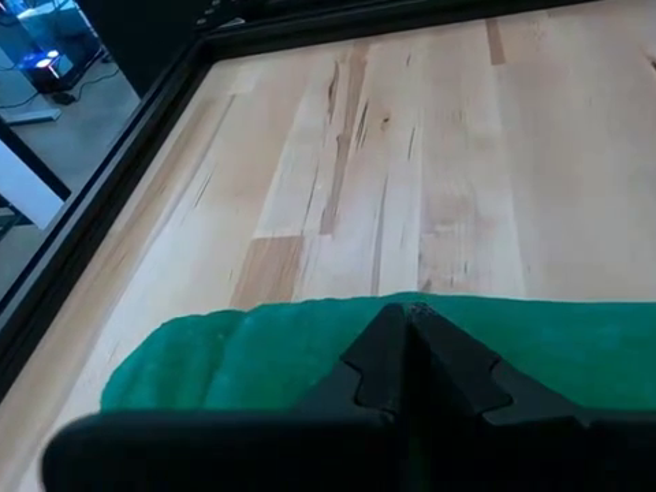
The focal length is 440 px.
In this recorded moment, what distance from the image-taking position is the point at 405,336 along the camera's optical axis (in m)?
0.08

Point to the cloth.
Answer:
(511, 342)

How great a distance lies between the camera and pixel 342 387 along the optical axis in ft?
0.21

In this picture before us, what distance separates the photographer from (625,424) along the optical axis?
3.3cm

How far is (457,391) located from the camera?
65 mm

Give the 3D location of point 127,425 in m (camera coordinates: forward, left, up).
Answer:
(0.037, 0.016, -0.014)

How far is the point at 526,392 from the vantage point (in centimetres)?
6.1

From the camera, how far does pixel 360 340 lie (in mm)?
82

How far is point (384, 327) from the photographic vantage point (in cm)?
8.9

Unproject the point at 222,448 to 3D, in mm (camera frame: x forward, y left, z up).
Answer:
(36, 8, -16)

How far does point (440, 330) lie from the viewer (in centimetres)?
8.6
